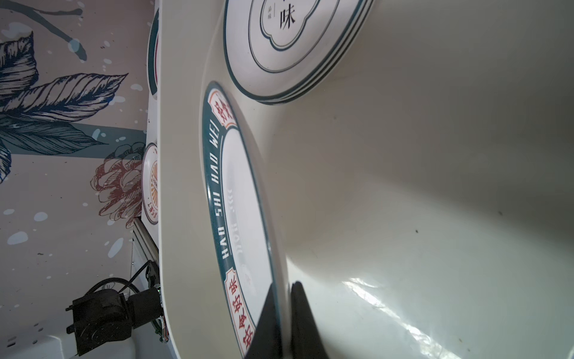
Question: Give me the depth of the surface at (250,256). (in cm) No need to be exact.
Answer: 16 cm.

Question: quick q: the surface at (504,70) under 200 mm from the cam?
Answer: Yes.

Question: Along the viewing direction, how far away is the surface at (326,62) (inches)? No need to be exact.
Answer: 6 in.

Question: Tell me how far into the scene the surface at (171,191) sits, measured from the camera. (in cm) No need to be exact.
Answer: 22 cm.

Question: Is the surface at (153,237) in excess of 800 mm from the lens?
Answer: No.

